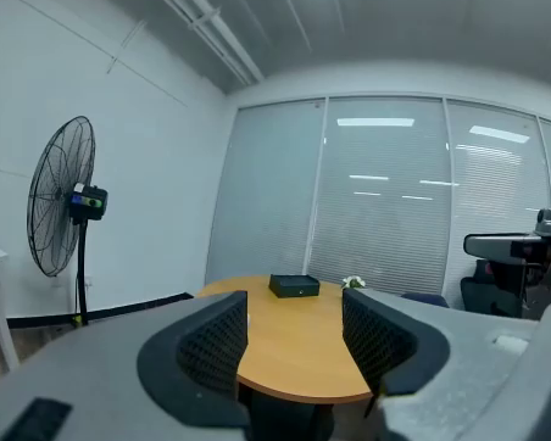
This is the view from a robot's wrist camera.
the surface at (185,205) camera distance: 1933 mm
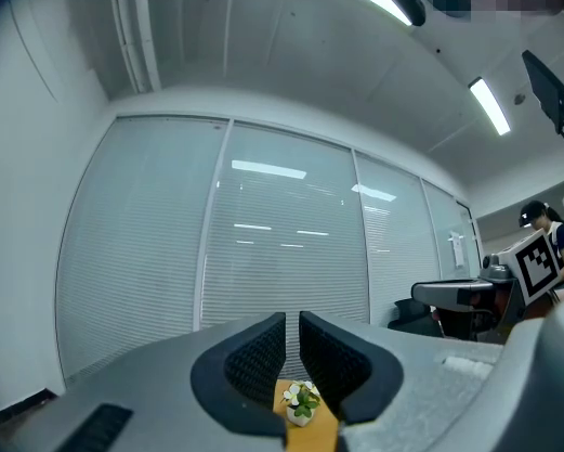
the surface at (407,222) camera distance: 1363 mm
